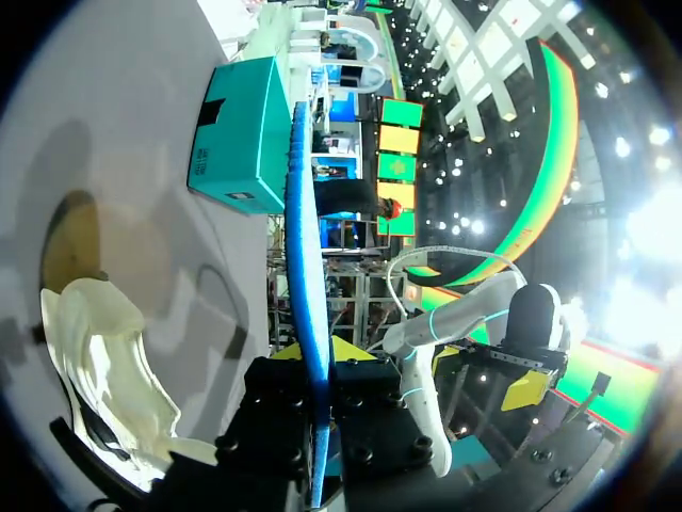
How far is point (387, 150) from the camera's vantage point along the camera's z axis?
6.727m

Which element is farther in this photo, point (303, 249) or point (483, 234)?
point (483, 234)

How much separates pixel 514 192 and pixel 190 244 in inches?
215.91

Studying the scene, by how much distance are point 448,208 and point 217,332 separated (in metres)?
6.663

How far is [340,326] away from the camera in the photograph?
95.45 inches

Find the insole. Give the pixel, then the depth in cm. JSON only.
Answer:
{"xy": [304, 267], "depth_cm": 6.5}

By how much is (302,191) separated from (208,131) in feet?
1.314

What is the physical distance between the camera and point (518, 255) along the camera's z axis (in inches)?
140.76

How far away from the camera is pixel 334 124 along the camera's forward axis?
6.454m

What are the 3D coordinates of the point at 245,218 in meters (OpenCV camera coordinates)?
(-0.275, -0.114, 0.677)

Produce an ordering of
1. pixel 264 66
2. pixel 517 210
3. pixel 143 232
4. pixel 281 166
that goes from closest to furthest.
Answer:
pixel 143 232 → pixel 264 66 → pixel 281 166 → pixel 517 210

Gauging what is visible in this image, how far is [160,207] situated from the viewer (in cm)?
26.8

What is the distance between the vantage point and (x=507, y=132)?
3417 mm

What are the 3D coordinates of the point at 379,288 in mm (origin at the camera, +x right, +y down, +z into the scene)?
(508, 368, 2350)

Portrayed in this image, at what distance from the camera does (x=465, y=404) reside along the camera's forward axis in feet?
13.609

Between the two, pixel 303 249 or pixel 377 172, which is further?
pixel 377 172

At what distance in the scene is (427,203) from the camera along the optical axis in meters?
6.693

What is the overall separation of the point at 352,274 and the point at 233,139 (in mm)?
2139
